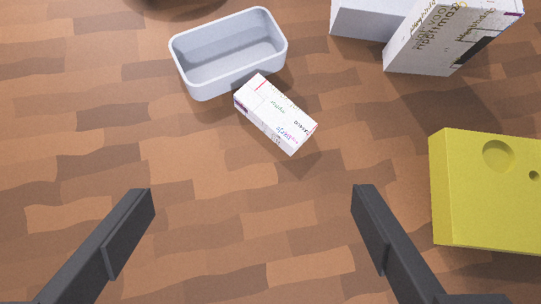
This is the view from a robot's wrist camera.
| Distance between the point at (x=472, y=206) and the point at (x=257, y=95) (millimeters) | 242 |
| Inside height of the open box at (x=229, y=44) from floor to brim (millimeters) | 30 |
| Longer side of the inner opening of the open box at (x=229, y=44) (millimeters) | 115 |
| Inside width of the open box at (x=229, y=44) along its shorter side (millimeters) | 64 |
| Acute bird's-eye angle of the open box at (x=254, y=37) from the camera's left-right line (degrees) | 27 |
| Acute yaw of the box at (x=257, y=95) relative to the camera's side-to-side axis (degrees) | 43 |
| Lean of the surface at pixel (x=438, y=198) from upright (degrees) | 0 |
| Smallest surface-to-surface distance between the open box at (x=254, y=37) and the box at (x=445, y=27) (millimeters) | 124 |
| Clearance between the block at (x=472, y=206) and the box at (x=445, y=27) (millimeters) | 83 |
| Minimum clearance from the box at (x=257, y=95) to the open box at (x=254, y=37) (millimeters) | 8 |
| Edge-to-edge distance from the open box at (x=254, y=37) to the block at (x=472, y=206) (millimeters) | 190 |
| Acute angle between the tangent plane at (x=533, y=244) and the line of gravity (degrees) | 90 |
